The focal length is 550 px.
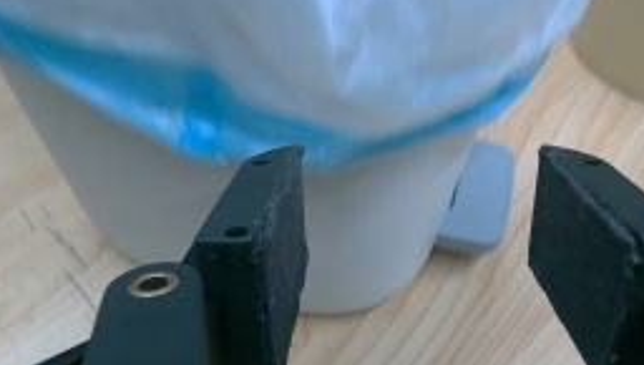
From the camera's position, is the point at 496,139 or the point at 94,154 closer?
the point at 94,154

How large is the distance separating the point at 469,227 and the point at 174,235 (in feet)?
0.43

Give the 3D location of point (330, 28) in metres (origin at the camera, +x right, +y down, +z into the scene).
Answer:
(0.002, -0.030, 0.110)

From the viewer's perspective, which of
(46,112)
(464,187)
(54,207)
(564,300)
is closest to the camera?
(564,300)

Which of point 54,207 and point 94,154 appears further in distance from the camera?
point 54,207

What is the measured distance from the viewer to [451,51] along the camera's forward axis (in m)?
0.12

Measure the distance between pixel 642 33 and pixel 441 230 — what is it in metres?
0.21

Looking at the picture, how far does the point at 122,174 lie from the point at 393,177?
0.323 feet

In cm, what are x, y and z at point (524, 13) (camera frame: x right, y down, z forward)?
(5.0, -4.1, 13.1)

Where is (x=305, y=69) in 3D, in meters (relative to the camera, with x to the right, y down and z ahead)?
(-0.003, -0.024, 0.116)

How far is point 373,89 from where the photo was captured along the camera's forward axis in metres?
0.12

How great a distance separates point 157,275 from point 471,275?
0.717ft

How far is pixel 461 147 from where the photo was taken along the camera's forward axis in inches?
7.52

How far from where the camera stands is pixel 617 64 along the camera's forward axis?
1.174 ft

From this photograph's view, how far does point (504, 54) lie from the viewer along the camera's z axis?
0.14m

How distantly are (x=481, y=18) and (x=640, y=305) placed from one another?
0.232 ft

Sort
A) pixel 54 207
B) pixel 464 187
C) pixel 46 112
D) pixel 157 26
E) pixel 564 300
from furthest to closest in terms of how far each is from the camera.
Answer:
pixel 54 207 → pixel 464 187 → pixel 46 112 → pixel 157 26 → pixel 564 300

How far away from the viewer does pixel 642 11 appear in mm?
327

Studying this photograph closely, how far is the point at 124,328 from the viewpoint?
2.72 inches

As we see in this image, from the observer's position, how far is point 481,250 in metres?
0.25

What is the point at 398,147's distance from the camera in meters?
0.16

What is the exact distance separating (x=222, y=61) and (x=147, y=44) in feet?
0.06

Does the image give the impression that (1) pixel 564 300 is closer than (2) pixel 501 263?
Yes
